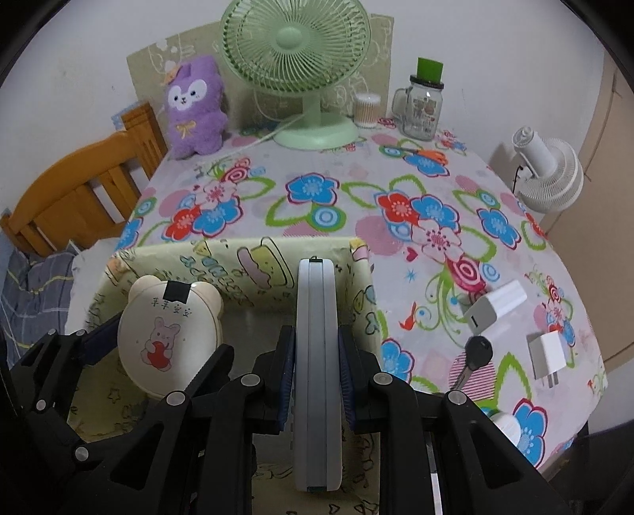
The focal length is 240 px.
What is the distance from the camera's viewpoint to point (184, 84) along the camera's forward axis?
1.049 feet

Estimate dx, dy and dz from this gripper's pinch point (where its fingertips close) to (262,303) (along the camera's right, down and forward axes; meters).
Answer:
(-0.043, -0.011, 0.063)

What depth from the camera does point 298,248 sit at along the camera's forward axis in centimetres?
14.8

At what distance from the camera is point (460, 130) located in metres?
0.543

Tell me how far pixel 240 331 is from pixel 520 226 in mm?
429

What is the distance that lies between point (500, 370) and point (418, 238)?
180 mm

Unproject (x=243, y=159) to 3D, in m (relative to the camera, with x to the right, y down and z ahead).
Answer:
(-0.129, -0.202, 0.393)

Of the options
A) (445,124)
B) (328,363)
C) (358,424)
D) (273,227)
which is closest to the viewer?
(358,424)

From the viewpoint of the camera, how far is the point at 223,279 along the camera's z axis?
17.0cm

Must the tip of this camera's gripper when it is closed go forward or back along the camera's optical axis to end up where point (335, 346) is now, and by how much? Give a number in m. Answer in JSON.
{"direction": "back", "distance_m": 0.023}

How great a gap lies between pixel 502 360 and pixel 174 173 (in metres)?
0.584

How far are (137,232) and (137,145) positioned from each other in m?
0.297

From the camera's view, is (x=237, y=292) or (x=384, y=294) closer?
(x=237, y=292)

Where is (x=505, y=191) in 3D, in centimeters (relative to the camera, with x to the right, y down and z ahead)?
(36.4, -15.4, 34.2)

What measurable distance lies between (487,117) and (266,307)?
2.665 ft

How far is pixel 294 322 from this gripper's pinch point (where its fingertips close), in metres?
0.078

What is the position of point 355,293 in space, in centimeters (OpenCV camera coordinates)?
(2.2, 1.2, 13.4)

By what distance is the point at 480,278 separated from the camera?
23.7 cm

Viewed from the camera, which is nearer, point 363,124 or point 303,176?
point 303,176

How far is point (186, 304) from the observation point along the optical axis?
132 mm

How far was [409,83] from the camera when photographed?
431mm

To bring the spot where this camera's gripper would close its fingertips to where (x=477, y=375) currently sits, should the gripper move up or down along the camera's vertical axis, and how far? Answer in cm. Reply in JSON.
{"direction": "down", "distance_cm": 6.2}

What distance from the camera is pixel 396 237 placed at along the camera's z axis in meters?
0.274

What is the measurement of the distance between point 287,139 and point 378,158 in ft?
0.561

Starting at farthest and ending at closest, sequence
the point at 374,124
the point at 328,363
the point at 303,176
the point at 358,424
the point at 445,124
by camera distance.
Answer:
the point at 445,124 > the point at 374,124 > the point at 303,176 > the point at 328,363 > the point at 358,424

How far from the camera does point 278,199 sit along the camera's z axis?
319 millimetres
